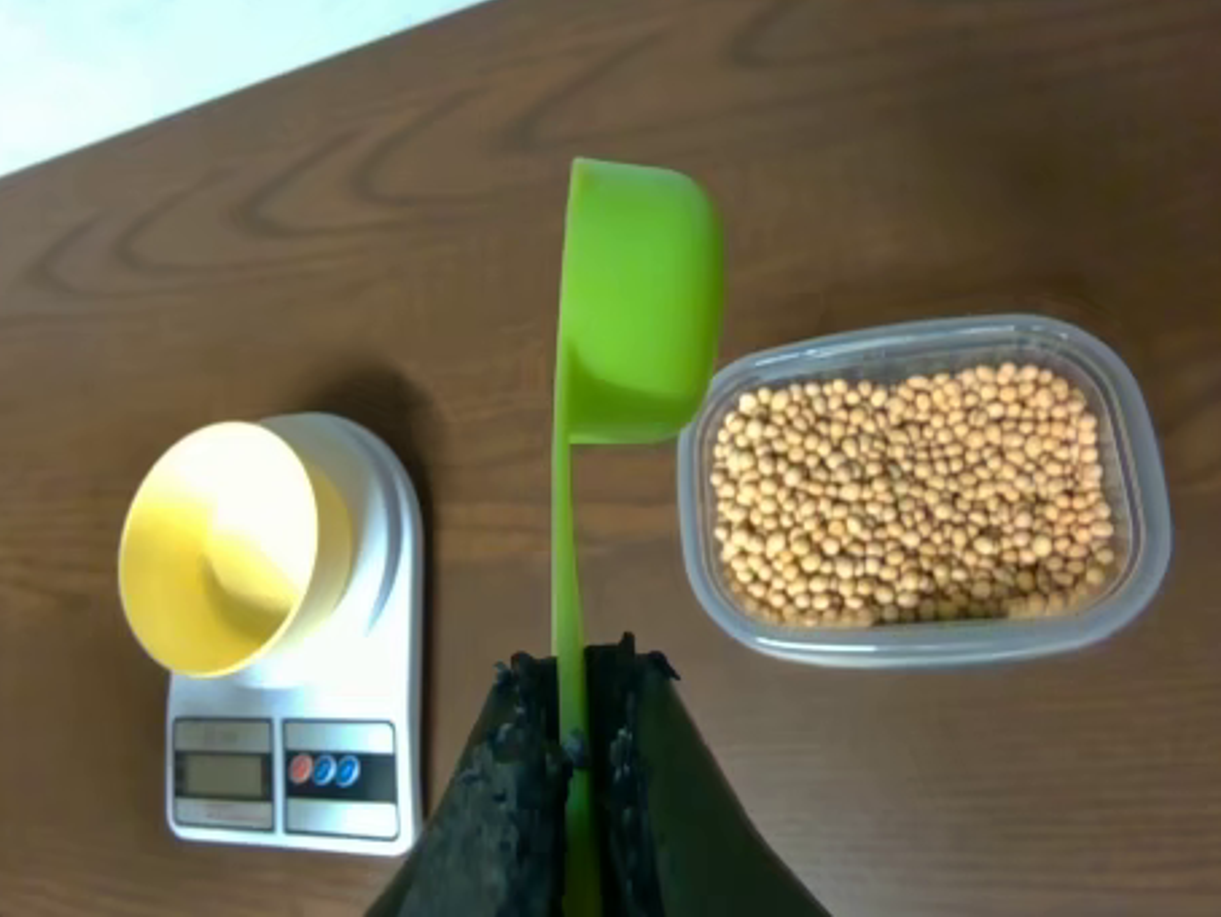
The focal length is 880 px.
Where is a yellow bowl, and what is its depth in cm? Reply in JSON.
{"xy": [235, 539], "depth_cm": 45.2}
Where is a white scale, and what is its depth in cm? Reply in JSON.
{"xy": [297, 730], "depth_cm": 44.0}
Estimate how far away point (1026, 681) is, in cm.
34.1
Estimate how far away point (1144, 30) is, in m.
0.387
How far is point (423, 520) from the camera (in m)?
0.467
